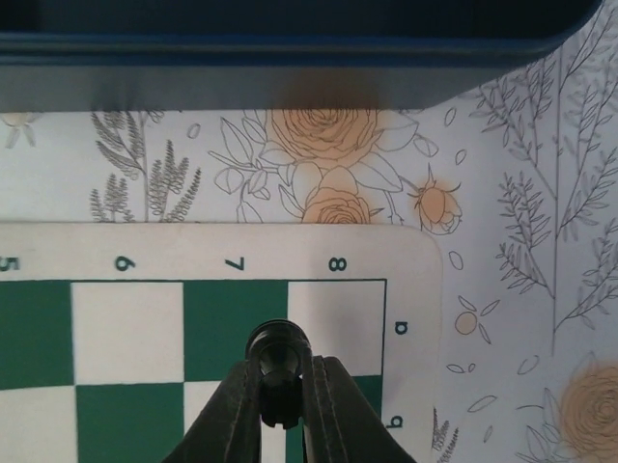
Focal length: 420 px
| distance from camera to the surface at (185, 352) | 14.4 centimeters |
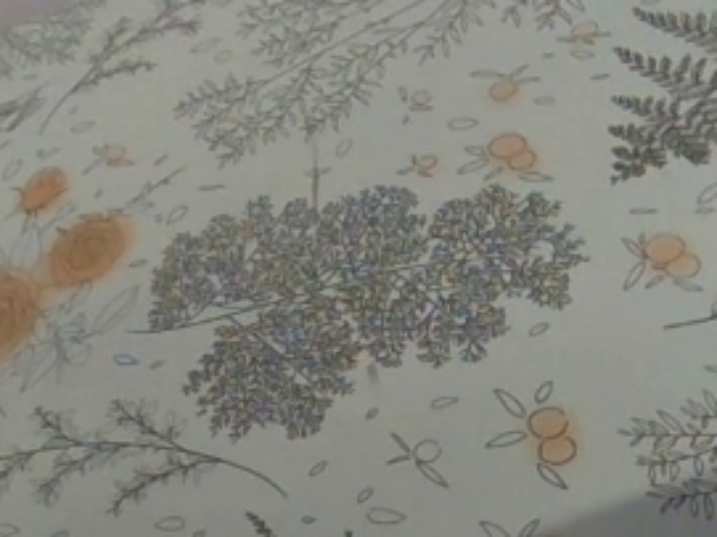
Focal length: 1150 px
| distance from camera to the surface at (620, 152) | 35.3 centimeters |
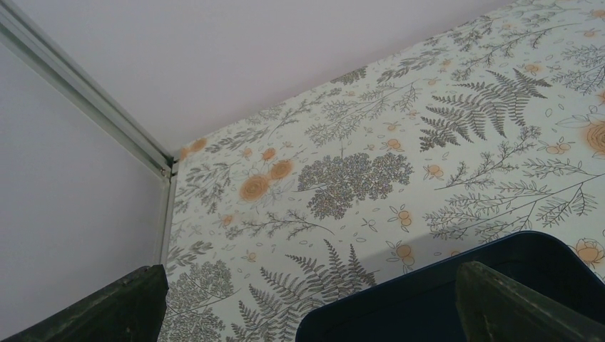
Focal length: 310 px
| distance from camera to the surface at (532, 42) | 37.7 centimeters |
